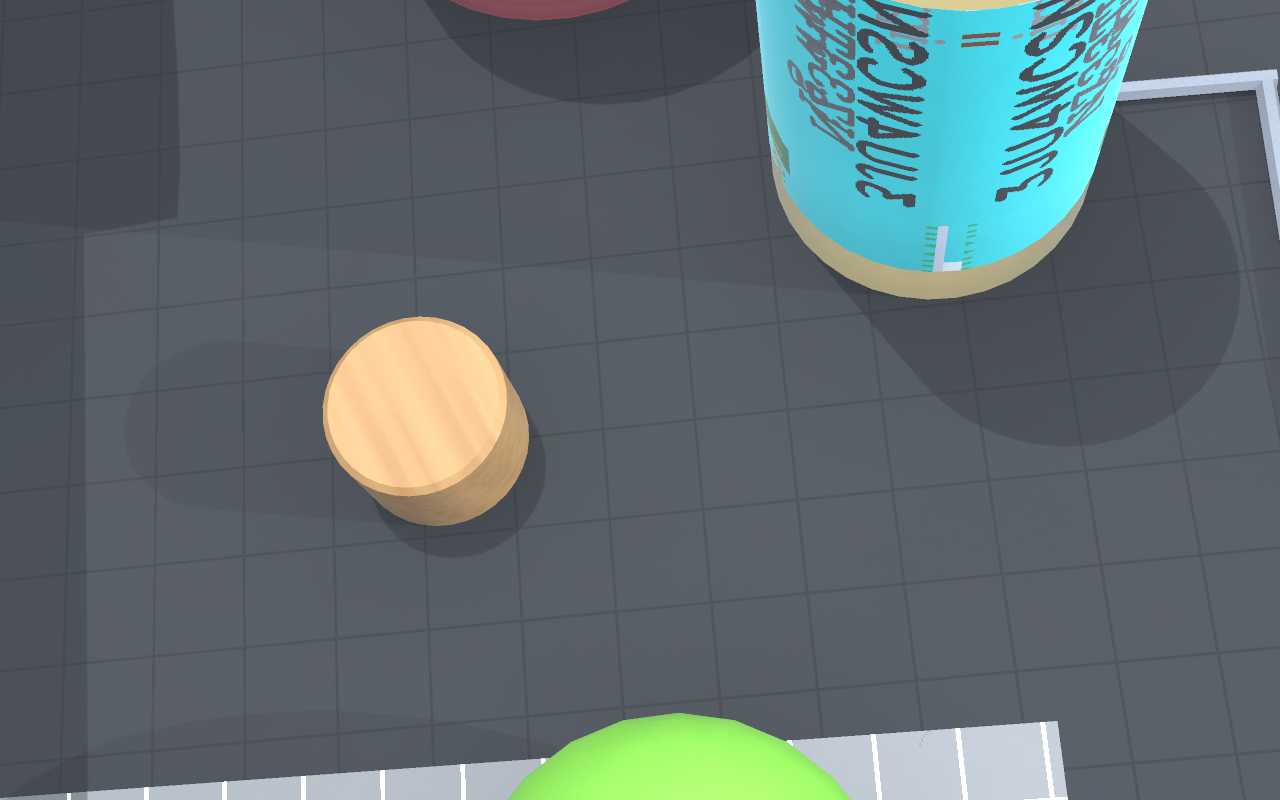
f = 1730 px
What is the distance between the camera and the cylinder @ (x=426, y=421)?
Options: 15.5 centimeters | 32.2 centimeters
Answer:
32.2 centimeters
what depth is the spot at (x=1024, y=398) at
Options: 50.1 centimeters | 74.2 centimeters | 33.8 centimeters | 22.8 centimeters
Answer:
33.8 centimeters
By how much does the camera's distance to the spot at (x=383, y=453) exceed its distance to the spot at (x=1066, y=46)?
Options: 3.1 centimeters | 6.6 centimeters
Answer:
6.6 centimeters
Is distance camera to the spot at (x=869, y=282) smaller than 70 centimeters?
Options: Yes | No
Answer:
Yes
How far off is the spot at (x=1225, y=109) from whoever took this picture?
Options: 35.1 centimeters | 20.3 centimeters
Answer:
35.1 centimeters
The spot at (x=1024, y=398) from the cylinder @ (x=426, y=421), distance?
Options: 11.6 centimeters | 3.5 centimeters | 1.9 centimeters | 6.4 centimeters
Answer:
11.6 centimeters
